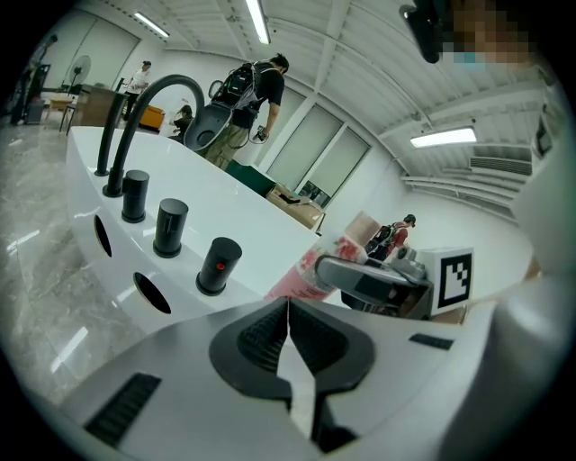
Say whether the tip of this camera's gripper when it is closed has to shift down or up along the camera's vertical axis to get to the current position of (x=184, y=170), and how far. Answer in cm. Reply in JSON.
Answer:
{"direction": "up", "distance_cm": 47.0}

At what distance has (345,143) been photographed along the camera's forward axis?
2790mm

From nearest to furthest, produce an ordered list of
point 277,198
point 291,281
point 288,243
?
point 291,281, point 288,243, point 277,198

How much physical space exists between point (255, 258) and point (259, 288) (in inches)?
7.93

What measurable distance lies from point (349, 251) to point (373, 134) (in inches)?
145.41

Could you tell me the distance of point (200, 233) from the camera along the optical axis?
0.860 metres

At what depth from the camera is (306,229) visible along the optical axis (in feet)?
2.900

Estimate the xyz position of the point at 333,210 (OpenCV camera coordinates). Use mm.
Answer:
(1124, -519, 3299)

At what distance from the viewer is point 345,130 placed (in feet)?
8.771

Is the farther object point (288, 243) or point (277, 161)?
point (277, 161)

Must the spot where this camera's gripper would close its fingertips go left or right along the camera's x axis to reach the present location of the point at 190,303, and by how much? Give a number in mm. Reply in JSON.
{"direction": "left", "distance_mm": 162}

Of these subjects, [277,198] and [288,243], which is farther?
[277,198]

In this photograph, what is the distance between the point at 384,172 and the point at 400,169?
500mm

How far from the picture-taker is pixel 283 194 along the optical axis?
6.980 feet

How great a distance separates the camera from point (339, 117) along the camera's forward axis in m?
2.527

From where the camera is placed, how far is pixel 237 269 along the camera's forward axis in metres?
0.863

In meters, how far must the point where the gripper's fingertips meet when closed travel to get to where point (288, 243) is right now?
0.781

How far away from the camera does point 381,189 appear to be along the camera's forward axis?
301.6 centimetres

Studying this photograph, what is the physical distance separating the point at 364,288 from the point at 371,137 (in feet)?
12.838

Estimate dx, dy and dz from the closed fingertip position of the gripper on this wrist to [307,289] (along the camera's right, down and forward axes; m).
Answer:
(0.015, 0.018, 0.046)

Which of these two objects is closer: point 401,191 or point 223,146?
point 223,146

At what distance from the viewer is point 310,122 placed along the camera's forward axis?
106.50 inches

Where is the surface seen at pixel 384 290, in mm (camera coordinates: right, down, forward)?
(101, 63, 119)

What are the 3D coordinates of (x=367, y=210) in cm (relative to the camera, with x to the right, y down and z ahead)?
(204.2, -53.5, 321.4)

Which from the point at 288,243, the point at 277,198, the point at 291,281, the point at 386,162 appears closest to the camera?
the point at 291,281

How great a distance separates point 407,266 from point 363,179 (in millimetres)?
3553

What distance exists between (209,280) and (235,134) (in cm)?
134.1
